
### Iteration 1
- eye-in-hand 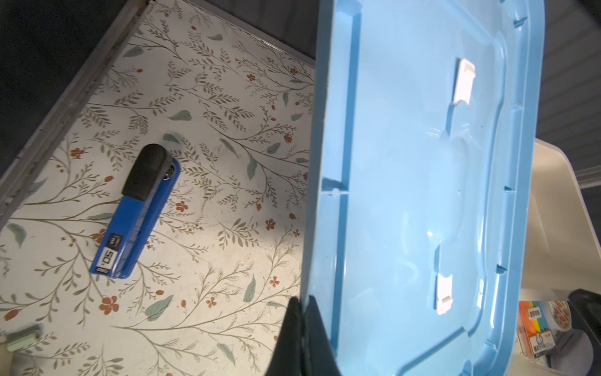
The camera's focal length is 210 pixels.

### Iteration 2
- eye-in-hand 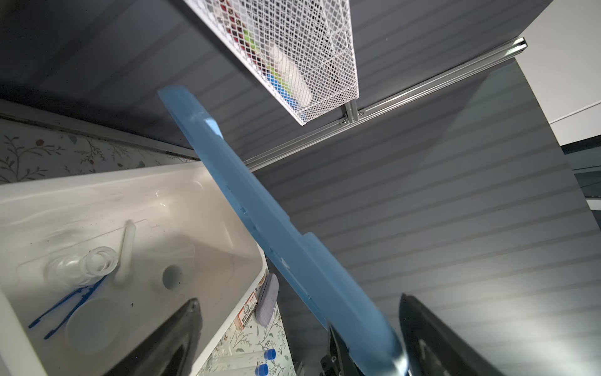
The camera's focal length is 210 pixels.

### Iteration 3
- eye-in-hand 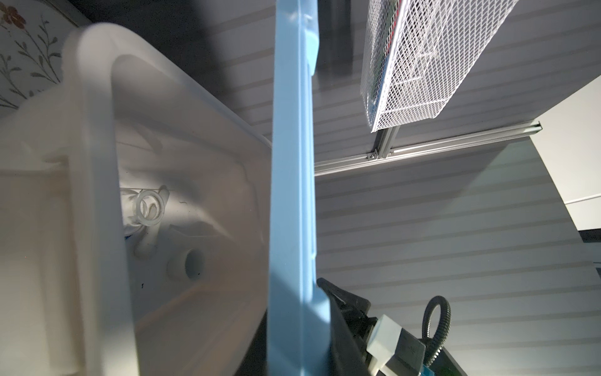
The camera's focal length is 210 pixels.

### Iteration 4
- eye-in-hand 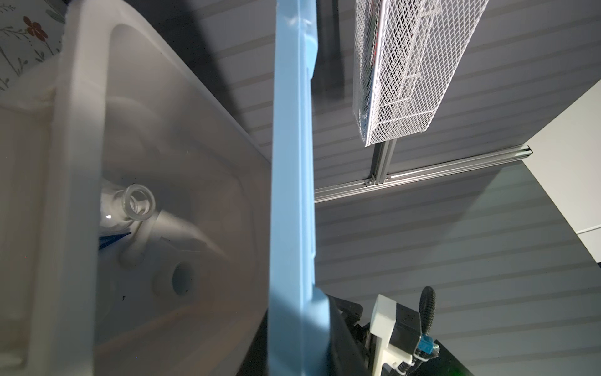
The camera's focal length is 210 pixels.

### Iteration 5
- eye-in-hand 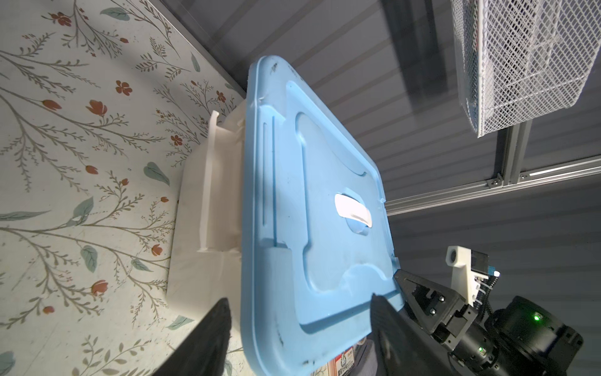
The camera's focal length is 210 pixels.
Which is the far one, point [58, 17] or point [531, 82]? point [531, 82]
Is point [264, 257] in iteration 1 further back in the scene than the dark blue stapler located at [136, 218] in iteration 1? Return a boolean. true
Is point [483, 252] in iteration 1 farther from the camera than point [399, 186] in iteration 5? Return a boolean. false
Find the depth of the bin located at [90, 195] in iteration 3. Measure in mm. 87 mm
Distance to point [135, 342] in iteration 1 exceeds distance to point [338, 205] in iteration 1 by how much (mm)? 147 mm
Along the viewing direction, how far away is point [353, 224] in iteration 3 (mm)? 730 mm
